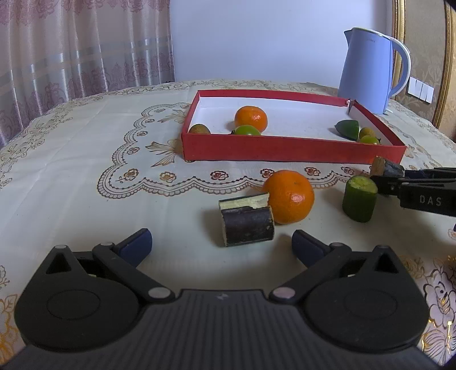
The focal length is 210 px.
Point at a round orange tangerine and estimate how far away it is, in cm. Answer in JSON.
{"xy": [288, 197], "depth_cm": 14.6}
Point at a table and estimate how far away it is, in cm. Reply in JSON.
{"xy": [71, 170], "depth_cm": 21.9}
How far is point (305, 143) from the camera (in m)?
0.213
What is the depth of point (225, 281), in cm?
12.3
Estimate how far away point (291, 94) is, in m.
0.355
